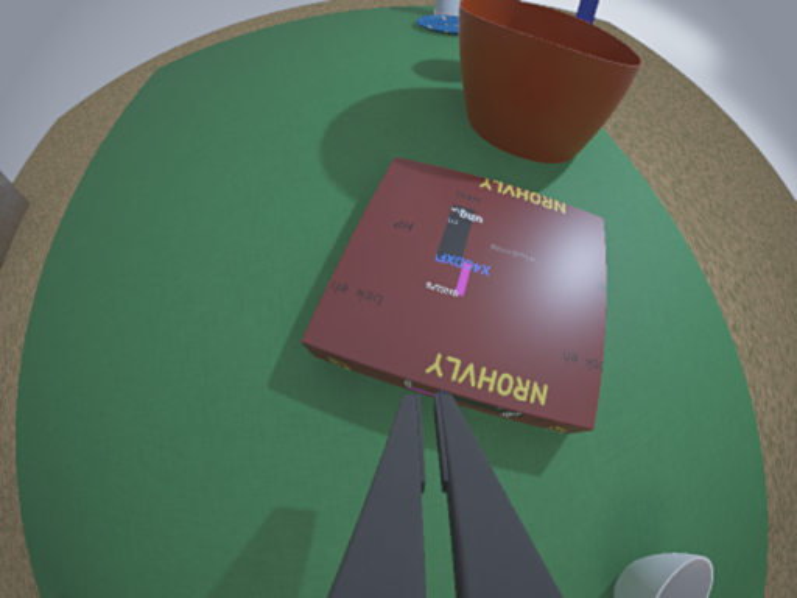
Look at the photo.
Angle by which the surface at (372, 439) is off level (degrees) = 0
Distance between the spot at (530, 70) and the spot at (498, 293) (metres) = 0.167
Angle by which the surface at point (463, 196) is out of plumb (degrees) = 90
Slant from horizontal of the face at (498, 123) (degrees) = 77
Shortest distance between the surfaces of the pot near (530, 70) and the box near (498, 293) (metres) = 0.070
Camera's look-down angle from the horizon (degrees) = 64
